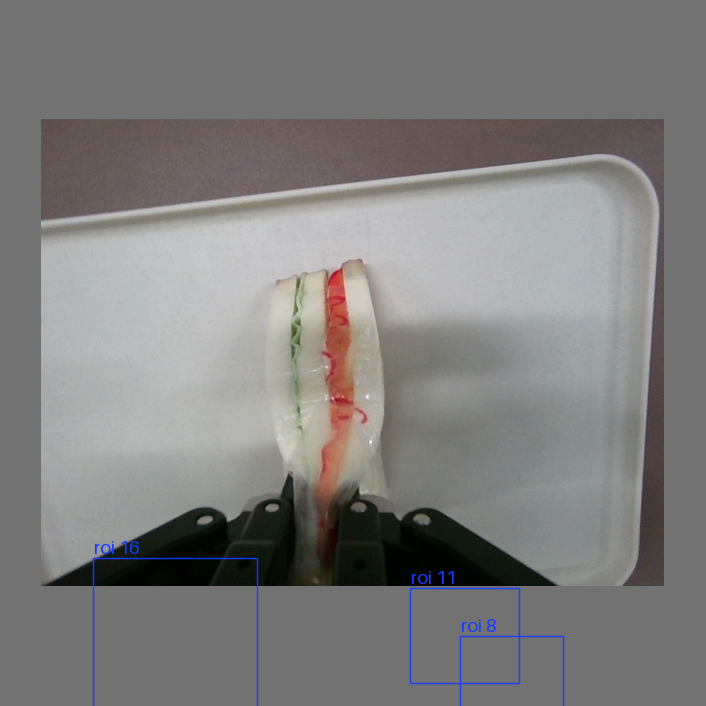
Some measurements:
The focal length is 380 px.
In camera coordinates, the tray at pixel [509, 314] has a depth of 20.7 cm.
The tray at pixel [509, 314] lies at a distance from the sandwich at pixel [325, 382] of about 11.8 cm.
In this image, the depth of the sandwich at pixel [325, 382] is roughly 14.8 cm.
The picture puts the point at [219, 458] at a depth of 22.5 cm.
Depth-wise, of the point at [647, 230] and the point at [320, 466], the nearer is the point at [320, 466].
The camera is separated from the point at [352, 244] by 19.9 cm.
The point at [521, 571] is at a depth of 8.9 cm.
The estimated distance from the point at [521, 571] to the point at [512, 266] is 15.7 cm.
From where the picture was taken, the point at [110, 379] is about 21.3 cm away.
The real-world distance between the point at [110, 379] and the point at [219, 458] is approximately 7.6 cm.
